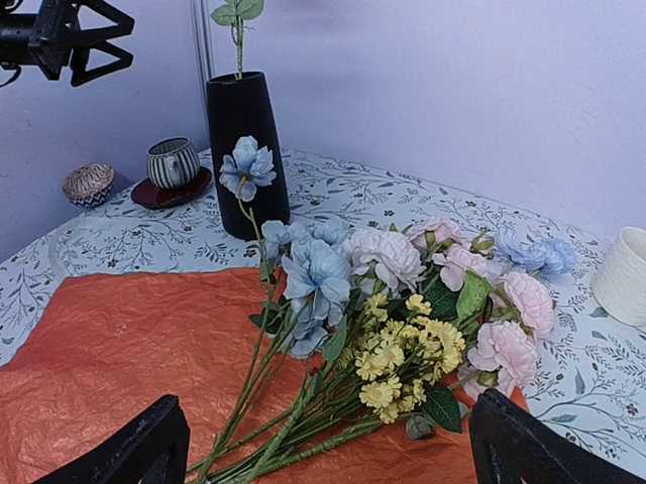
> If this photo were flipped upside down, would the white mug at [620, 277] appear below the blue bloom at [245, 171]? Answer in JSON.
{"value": "no"}
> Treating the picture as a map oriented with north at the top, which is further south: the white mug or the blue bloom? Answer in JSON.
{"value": "the white mug"}
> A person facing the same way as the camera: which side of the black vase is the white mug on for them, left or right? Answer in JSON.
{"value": "right"}
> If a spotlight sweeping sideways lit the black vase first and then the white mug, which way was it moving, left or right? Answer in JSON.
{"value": "right"}
